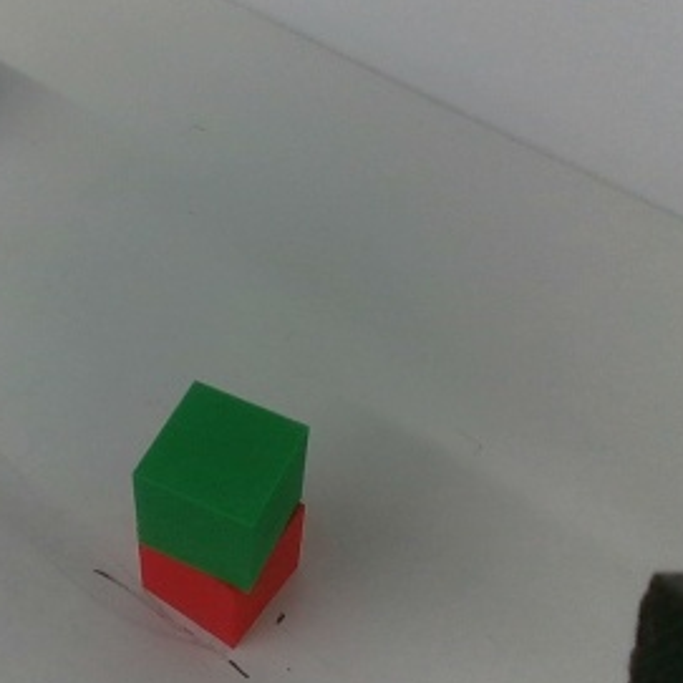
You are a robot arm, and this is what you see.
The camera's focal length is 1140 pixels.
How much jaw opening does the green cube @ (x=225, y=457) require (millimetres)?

57 millimetres

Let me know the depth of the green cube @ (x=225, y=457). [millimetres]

419 millimetres

